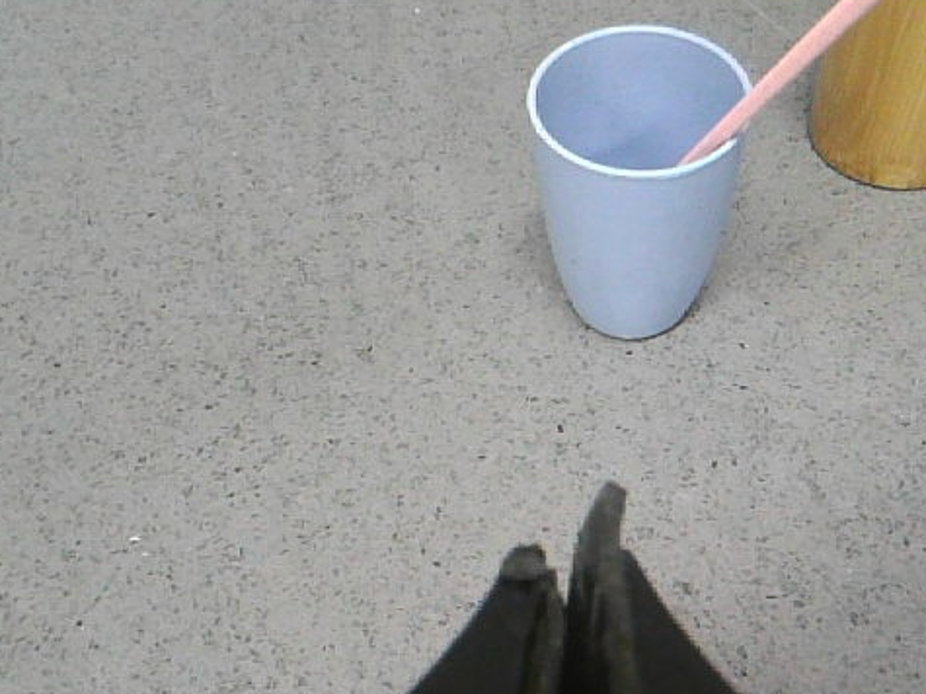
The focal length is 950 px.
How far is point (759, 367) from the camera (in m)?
0.40
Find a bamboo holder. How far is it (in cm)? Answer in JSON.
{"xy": [911, 86], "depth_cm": 40.6}
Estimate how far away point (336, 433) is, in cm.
38.1
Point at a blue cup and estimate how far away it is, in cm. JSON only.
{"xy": [624, 100], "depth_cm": 37.1}
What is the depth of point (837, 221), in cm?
44.1
